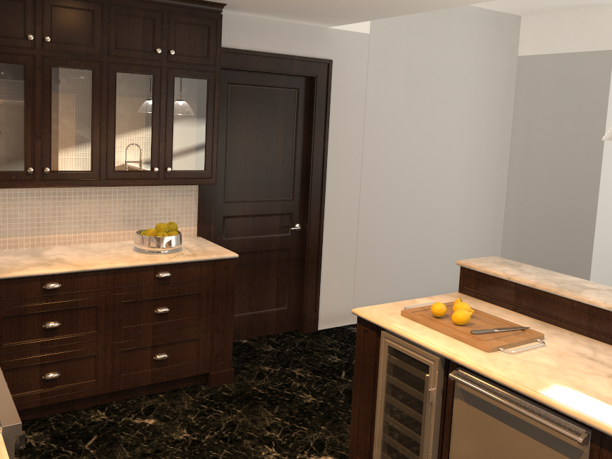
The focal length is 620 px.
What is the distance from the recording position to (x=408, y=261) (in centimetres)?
596

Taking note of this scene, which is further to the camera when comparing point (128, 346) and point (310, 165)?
point (310, 165)

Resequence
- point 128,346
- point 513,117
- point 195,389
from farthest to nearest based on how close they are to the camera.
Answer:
point 513,117
point 195,389
point 128,346

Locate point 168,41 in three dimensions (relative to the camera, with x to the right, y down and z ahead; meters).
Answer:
(-0.90, -1.24, 4.00)

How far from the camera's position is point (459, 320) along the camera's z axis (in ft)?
9.37

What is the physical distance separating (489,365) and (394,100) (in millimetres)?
3483

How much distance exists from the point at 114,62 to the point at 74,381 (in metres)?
1.97

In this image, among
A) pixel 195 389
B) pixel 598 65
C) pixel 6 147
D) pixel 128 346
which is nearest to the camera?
pixel 6 147

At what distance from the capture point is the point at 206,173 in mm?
4321

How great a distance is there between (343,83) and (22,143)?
264 centimetres

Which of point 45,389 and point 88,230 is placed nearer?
point 45,389

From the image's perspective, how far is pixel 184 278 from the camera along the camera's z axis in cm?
404

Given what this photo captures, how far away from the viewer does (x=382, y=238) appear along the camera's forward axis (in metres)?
5.74

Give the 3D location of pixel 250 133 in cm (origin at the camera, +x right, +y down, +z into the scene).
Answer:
(-44, -76, 490)

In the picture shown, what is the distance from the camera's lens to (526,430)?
7.69ft

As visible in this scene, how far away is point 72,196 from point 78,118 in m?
0.61

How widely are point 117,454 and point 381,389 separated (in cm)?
150

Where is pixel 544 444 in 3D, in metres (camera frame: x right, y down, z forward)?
(0.85, 0.77, 2.28)

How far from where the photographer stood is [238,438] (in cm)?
363

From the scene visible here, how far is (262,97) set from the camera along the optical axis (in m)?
4.90

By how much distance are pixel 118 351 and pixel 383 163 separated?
2862mm

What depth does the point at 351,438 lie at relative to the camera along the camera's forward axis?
3.24 m

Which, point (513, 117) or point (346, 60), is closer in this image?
point (346, 60)
